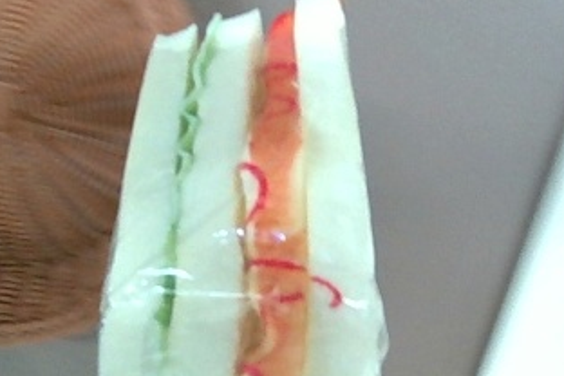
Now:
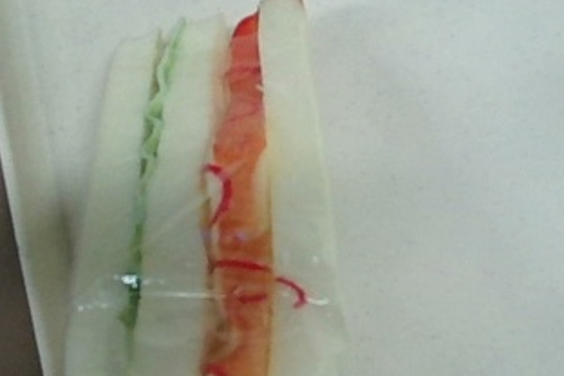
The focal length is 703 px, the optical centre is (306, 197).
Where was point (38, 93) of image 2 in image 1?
[562, 179]
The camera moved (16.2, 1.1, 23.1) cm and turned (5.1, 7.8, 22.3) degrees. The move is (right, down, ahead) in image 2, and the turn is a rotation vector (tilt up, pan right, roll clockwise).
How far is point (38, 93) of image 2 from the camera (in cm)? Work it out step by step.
In image 1: (562, 179)
Lens distortion: small
Corrected for the turn = (562, 179) rotated by (-5.1, -7.8, -22.3) degrees = (447, 166)
Shift in x = 447 - 38 = 409 px
Pixels from centre = 447 - 306 = 141 px
Depth = (focal length × move right - pixels from centre × move ahead) / shift = (703 × 16.2 - 141 × 23.1) / 409 = (11388.6 - 3257.1) / 409 = 8131.5 / 409 = 19.9 cm
